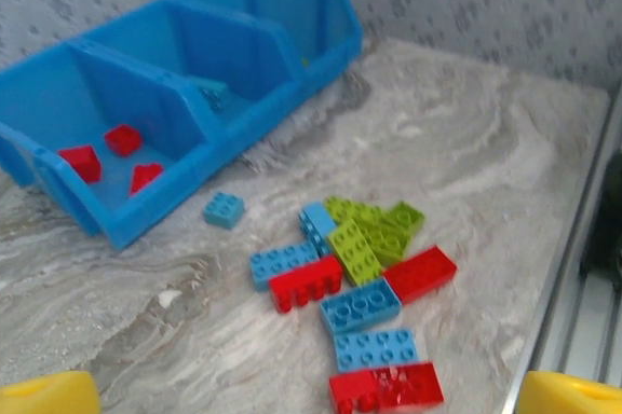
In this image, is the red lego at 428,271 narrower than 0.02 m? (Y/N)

N

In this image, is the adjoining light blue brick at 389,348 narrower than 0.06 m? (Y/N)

Y

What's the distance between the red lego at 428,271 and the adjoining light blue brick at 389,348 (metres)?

Estimated: 0.085 m.

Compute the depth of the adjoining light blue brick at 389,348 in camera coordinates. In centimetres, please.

Somewhere near 33.7 cm.

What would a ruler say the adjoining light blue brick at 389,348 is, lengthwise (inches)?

I'd put the adjoining light blue brick at 389,348 at 2.5 in.

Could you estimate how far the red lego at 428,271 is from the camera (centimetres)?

38.0 cm.

